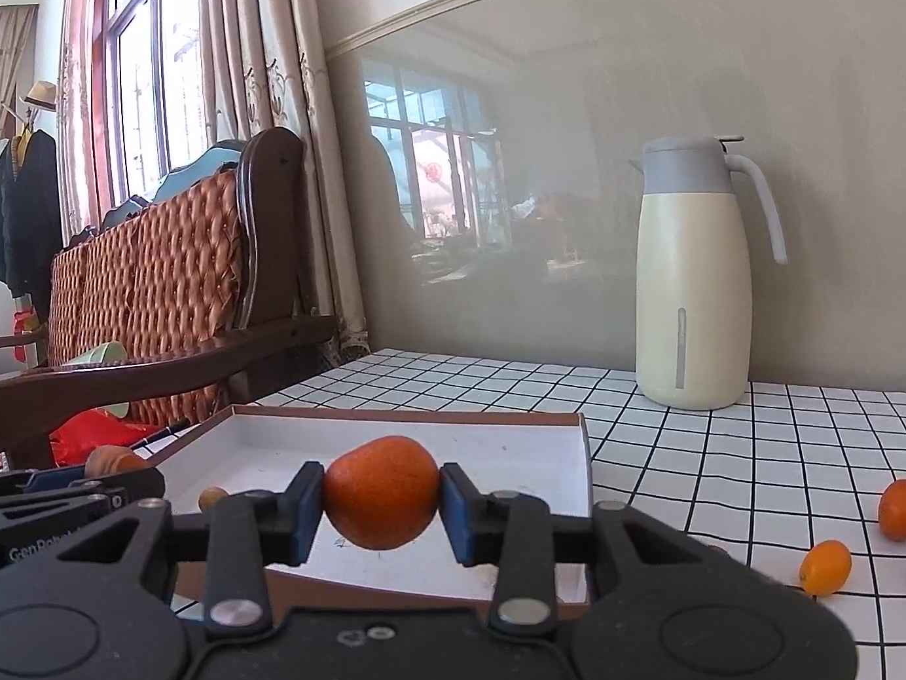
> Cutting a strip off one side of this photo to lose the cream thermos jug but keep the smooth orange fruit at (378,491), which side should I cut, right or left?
Right.
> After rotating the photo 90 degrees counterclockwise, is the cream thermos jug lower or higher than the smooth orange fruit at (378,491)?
Higher.
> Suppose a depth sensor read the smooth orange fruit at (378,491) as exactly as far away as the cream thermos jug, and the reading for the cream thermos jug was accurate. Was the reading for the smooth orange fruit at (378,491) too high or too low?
Too high.
